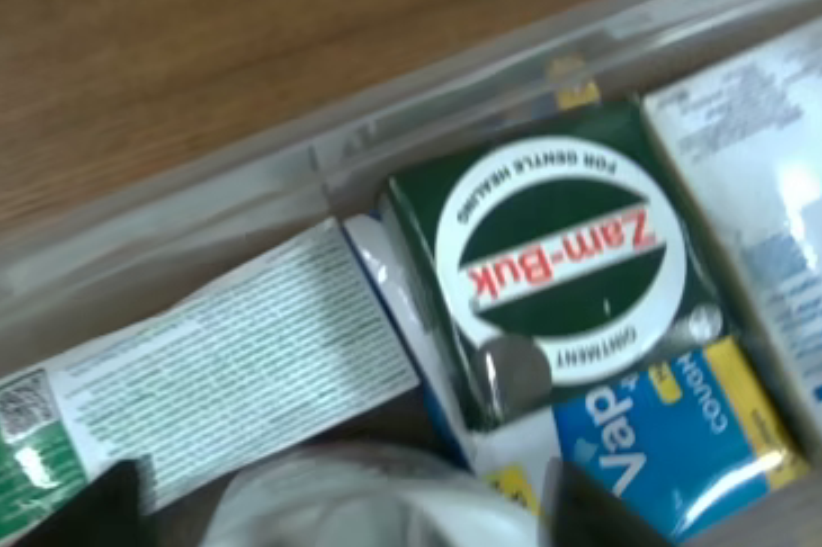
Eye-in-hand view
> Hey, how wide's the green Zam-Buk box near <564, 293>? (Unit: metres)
approx. 0.063 m
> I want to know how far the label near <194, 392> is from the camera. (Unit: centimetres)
approx. 18.2 cm
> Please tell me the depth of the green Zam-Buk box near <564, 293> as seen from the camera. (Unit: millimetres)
approx. 161 mm
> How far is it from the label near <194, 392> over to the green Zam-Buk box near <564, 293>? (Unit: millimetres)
approx. 92 mm
